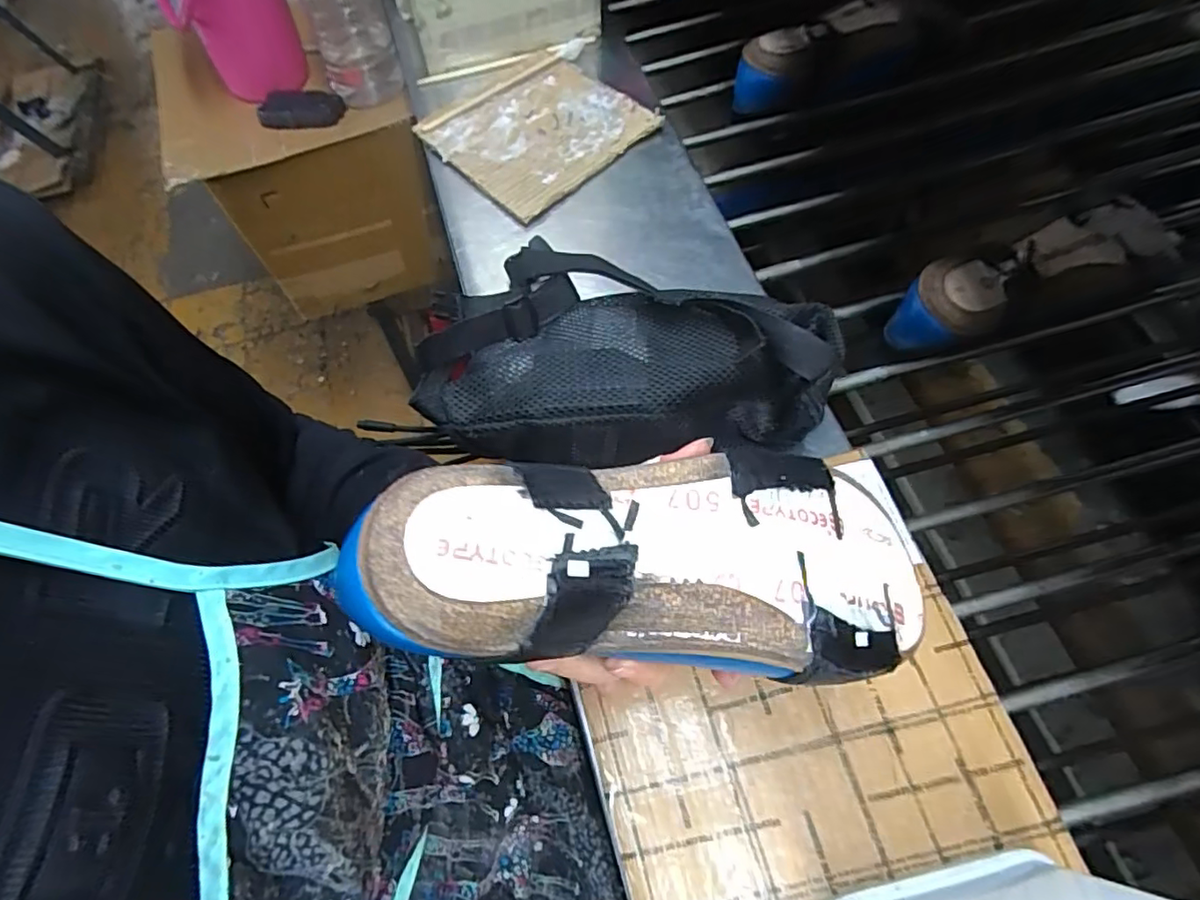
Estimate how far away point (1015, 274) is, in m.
0.440
